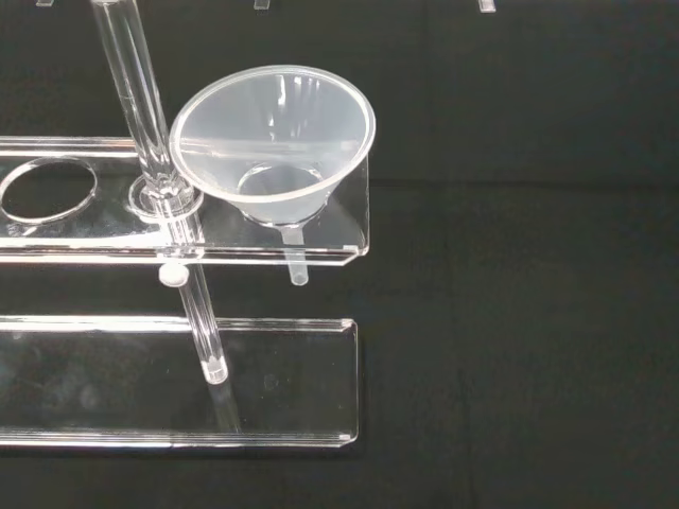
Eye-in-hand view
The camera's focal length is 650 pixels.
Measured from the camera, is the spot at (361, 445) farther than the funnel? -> Yes.
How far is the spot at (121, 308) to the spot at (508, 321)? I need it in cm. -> As the crow flies, the spot at (121, 308) to the spot at (508, 321) is 29.4 centimetres.
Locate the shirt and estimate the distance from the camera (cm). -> I can't spot any shirt.
